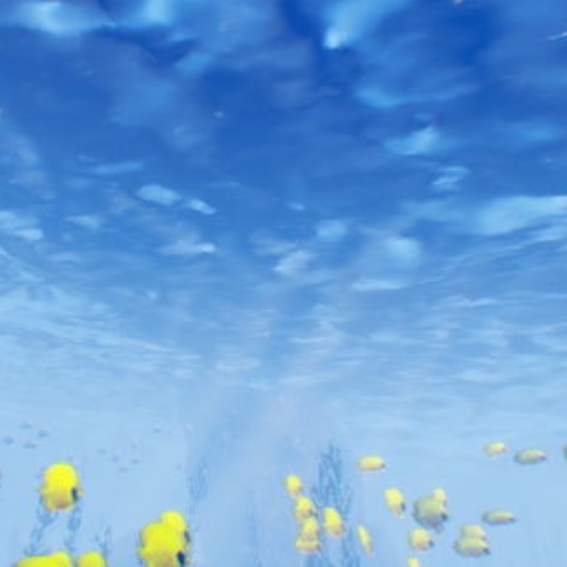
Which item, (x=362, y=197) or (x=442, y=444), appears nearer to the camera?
(x=362, y=197)

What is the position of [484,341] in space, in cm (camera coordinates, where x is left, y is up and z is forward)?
(-790, -228, 2490)

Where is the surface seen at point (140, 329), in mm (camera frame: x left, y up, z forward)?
(6941, -2144, 25759)

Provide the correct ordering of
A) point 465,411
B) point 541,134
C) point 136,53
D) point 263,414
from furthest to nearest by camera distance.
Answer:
point 465,411
point 263,414
point 541,134
point 136,53

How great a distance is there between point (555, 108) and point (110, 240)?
1213 cm

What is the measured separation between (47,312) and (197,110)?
16317mm

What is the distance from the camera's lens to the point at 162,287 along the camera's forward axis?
814 inches

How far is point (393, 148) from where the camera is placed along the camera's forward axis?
1257 cm

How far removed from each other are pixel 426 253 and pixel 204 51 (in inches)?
389

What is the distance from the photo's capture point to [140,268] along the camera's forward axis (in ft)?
62.5

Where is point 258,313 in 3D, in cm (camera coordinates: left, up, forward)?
(121, -118, 2294)

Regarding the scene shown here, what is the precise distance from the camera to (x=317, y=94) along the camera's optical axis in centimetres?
1093

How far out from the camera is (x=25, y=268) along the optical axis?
63.6ft

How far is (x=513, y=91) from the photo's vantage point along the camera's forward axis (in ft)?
36.0

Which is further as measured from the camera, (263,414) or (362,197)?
(263,414)

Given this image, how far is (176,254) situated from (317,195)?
5723 mm

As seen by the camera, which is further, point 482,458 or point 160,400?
point 482,458

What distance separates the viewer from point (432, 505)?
12.0m

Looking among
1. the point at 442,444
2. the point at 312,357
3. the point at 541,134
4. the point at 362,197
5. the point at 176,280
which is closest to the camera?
the point at 541,134

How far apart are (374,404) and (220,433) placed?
10568mm

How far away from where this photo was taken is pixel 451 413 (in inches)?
1542

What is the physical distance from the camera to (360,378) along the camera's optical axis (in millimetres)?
31987

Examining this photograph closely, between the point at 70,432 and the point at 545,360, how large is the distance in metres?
57.9
